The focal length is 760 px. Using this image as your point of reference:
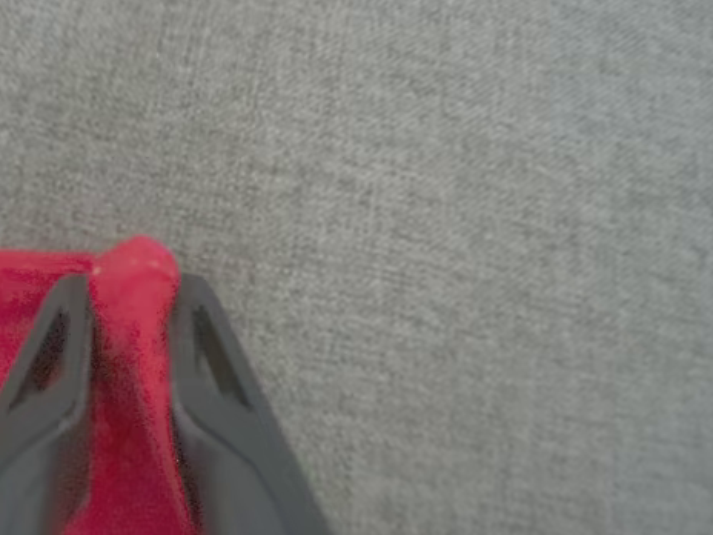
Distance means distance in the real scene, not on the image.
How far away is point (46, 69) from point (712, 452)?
4.09 inches

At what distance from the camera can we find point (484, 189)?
115 mm

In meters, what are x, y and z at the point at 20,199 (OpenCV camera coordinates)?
(-0.042, -0.009, 0.090)

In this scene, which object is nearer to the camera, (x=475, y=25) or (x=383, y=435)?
(x=383, y=435)

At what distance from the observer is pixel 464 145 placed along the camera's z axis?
0.379 feet

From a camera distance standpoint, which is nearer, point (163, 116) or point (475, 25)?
point (163, 116)

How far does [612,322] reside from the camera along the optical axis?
11.7 centimetres

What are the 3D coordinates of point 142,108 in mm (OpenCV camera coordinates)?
(-29, -22, 99)

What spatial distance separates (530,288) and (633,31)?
0.050m

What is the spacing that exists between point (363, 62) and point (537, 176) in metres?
0.030

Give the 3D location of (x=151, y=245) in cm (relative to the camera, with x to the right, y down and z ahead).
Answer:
(-2.5, -0.3, 9.3)

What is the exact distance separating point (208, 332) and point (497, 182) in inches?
2.04

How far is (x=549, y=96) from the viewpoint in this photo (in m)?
0.123

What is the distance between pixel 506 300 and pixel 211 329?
0.045 meters

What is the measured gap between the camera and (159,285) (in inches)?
3.53

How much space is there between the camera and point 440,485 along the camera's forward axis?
0.102 meters

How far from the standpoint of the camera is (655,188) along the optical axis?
0.125 meters

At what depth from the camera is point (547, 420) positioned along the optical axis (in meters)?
0.109

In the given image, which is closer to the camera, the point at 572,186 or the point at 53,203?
the point at 53,203

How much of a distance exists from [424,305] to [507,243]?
16 millimetres

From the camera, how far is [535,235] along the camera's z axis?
116mm
